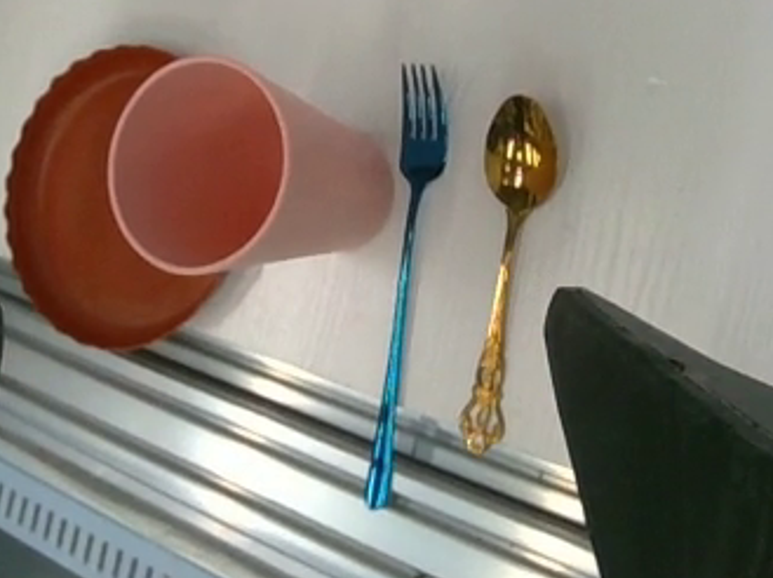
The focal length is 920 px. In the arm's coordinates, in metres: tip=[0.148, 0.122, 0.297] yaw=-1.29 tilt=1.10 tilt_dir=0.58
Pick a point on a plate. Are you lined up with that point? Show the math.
Plate: at (83, 273)
Where the gripper would land, going straight down: (609, 306)
Gap right in the picture: about -0.300 m
Gap up in the picture: about 0.018 m
Picture right, in the arm's axes = (cos(yaw), sin(yaw)) = (cos(-1.29), sin(-1.29)) = (0.277, -0.961)
Picture up, in the arm's axes = (-sin(yaw), cos(yaw)) = (0.961, 0.277)
Move = gap right * picture right + gap up * picture up = -0.300 * (0.277, -0.961) + 0.018 * (0.961, 0.277) = (-0.066, 0.293) m
Target = tip + move = (0.148, 0.122) + (-0.066, 0.293) = (0.082, 0.415) m
Distance to move = sqrt((-0.066)^2 + 0.293^2) = 0.300 m
Lined up (within 0.02 m)? 0.300 >= 0.02, so no
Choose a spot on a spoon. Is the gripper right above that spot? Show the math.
Spoon: at (520, 139)
Where the gripper would land, going straight down: (609, 306)
Gap right in the picture: about -0.030 m
Gap up in the picture: about 0.071 m
Picture right, in the arm's axes = (cos(yaw), sin(yaw)) = (cos(-1.29), sin(-1.29)) = (0.277, -0.961)
Picture up, in the arm's axes = (-sin(yaw), cos(yaw)) = (0.961, 0.277)
Move = gap right * picture right + gap up * picture up = -0.030 * (0.277, -0.961) + 0.071 * (0.961, 0.277) = (0.060, 0.048) m
Target = tip + move = (0.148, 0.122) + (0.060, 0.048) = (0.208, 0.170) m
Distance to move = sqrt(0.060^2 + 0.048^2) = 0.077 m
Lined up (within 0.02 m)? 0.077 >= 0.02, so no
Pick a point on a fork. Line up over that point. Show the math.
Fork: at (426, 125)
Where the gripper would land, going straight down: (609, 306)
Gap right in the picture: about -0.081 m
Gap up in the picture: about 0.086 m
Picture right, in the arm's axes = (cos(yaw), sin(yaw)) = (cos(-1.29), sin(-1.29)) = (0.277, -0.961)
Picture up, in the arm's axes = (-sin(yaw), cos(yaw)) = (0.961, 0.277)
Move = gap right * picture right + gap up * picture up = -0.081 * (0.277, -0.961) + 0.086 * (0.961, 0.277) = (0.060, 0.102) m
Target = tip + move = (0.148, 0.122) + (0.060, 0.102) = (0.208, 0.224) m
Distance to move = sqrt(0.060^2 + 0.102^2) = 0.118 m
Lined up already (within 0.02 m)? 0.118 >= 0.02, so no
